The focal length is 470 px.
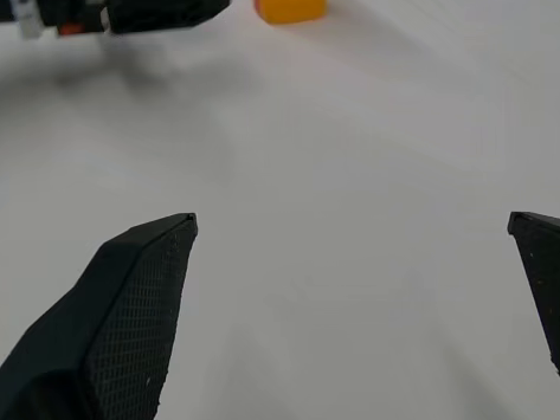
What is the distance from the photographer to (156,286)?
81 mm

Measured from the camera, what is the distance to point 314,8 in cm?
36.3

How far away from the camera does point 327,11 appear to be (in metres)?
0.383

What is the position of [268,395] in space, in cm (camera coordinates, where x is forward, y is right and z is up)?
(16.8, -0.4, -6.5)

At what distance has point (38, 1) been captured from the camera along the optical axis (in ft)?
0.848

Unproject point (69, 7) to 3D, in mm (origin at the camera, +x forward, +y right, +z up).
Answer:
(267, -121, 117)

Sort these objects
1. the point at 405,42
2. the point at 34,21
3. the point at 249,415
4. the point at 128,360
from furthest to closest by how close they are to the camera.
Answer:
the point at 405,42 → the point at 34,21 → the point at 249,415 → the point at 128,360

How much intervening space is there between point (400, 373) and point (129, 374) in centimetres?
13.5

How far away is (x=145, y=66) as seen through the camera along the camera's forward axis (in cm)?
31.7

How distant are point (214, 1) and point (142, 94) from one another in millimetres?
76

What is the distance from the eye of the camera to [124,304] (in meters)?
0.069

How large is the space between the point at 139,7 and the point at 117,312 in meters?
0.254

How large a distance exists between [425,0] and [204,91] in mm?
235

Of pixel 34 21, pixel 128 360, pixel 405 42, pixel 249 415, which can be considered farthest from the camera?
pixel 405 42

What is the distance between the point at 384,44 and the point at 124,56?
191mm

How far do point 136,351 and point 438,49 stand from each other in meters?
0.340

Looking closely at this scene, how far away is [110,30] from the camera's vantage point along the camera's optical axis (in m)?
0.279

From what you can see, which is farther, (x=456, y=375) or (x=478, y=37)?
(x=478, y=37)

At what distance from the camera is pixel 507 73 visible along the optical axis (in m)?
0.324

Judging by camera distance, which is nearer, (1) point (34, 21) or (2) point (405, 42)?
(1) point (34, 21)

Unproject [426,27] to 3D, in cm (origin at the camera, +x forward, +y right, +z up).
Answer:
(36.8, 12.0, 15.0)

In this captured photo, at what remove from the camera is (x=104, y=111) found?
0.927 feet

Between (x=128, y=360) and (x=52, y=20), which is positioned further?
(x=52, y=20)
